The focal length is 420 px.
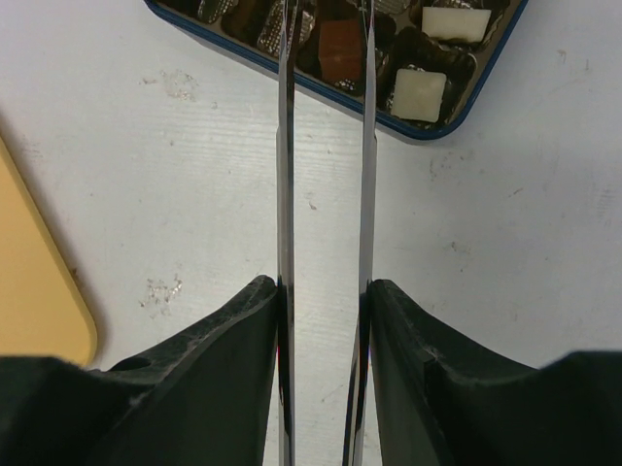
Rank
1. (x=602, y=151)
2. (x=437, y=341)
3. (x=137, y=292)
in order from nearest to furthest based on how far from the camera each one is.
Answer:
1. (x=437, y=341)
2. (x=602, y=151)
3. (x=137, y=292)

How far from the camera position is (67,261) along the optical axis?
313 millimetres

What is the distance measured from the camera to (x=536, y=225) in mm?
252

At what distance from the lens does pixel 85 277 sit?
1.026 ft

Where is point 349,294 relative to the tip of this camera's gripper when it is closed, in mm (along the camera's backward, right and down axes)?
(-131, 21, 23)

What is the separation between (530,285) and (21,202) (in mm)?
352

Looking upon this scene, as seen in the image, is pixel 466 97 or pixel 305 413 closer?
pixel 466 97

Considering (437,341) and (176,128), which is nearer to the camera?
(437,341)

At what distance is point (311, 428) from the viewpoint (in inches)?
11.80

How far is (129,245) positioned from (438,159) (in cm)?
21.8

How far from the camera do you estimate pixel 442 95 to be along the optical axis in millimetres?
231

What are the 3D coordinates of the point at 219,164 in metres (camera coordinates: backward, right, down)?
(-0.282, -0.060, -0.045)

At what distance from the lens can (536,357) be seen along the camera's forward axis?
26.5 cm

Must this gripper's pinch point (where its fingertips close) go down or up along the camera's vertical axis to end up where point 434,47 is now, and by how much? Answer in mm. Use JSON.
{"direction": "up", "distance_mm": 113}

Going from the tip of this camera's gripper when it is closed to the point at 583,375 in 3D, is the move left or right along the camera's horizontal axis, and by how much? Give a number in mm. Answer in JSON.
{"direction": "right", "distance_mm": 17}

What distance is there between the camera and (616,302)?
25.1 cm

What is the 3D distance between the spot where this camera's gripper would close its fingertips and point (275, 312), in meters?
0.024

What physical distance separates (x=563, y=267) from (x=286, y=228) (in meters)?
0.176

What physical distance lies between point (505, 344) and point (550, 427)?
0.261 meters

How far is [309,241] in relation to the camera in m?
0.279

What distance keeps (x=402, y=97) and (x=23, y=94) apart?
0.259 meters

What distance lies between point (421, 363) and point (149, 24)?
285 mm

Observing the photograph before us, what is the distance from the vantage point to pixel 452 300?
26.9cm

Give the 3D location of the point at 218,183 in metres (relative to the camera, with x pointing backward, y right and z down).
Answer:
(-0.284, -0.061, -0.033)

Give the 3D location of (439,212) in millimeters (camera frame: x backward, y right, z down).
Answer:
(-262, 81, -13)

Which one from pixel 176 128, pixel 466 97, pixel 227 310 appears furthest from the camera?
pixel 176 128

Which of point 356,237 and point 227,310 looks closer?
point 227,310
